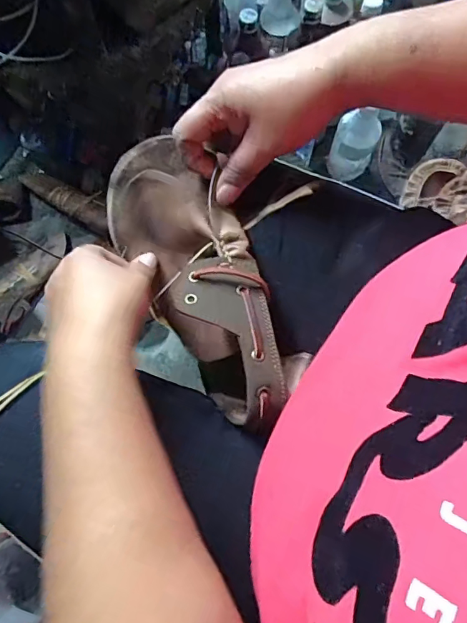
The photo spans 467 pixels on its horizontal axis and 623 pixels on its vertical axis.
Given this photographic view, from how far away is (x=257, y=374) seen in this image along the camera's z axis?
0.32 m

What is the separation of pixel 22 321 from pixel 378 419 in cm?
68.5

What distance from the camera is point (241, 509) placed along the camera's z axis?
310 millimetres

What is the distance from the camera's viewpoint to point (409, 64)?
28.2 cm

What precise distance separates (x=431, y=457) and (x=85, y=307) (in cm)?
19.8

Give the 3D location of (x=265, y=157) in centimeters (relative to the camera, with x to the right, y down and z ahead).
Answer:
(2.2, -10.6, 32.7)

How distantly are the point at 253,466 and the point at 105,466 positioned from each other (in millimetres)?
136

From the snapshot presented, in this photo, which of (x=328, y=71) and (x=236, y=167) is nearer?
(x=328, y=71)

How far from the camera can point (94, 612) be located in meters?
0.18

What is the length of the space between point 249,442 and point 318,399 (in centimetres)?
10.4

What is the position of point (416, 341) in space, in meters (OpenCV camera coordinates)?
(0.082, 0.013, 0.212)

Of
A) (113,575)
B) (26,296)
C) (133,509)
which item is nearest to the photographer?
(113,575)

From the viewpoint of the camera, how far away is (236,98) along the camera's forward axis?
0.31 meters

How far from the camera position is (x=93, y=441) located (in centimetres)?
22.7

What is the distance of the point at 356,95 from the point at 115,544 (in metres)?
0.29

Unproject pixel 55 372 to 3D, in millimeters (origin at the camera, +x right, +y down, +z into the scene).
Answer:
(-95, 32, 253)

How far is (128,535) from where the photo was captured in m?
0.20

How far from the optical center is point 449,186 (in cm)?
61.2

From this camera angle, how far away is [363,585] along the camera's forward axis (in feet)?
0.48

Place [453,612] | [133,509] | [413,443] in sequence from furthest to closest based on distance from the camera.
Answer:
[133,509]
[413,443]
[453,612]

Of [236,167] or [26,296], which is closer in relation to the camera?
[236,167]

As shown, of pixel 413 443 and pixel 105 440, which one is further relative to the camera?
pixel 105 440
